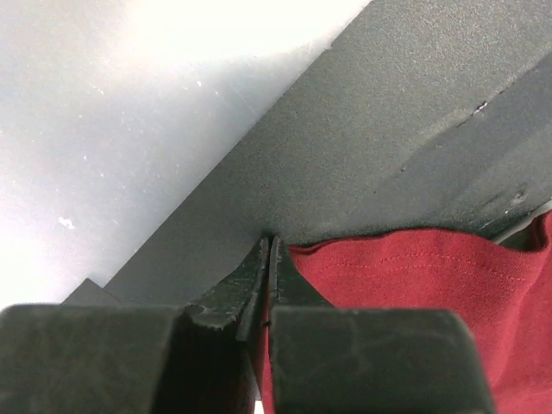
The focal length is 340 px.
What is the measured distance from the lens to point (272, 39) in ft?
0.378

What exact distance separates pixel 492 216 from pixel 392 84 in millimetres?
77

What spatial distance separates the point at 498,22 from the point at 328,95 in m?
0.061

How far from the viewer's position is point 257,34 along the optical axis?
114mm

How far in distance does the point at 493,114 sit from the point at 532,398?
0.625ft

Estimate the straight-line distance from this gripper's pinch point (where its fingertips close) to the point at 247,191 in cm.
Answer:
2.7

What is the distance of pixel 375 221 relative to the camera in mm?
149

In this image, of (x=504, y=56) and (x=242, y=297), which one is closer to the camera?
(x=242, y=297)

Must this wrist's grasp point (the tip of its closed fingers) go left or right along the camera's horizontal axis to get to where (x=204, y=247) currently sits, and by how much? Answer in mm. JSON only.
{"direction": "left", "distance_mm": 30}

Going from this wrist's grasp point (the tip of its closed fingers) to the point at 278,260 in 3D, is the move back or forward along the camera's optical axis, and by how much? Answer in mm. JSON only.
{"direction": "back", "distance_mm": 35}

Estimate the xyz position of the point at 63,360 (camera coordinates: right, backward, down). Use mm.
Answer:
(-20, -31, 14)

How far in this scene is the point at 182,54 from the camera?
0.118m

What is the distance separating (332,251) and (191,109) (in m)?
0.084

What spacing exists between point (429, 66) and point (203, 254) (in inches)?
4.76

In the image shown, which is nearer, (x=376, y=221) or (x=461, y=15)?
(x=461, y=15)

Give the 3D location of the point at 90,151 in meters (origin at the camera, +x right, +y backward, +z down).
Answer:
(-0.076, -0.134, -0.022)

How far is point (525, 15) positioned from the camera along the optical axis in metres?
0.112

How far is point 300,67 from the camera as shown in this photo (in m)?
0.119

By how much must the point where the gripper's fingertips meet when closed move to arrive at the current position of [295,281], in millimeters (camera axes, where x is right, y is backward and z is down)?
(9, 54, 3)

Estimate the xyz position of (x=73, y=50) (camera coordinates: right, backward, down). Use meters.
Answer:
(-0.074, -0.118, -0.055)

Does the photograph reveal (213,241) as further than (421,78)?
Yes

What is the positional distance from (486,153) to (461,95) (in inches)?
1.08

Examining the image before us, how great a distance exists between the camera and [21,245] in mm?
155

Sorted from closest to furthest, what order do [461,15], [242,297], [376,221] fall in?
[242,297]
[461,15]
[376,221]

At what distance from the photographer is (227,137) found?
13.2 cm

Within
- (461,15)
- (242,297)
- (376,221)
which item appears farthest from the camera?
(376,221)

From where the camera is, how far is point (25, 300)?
0.171 metres
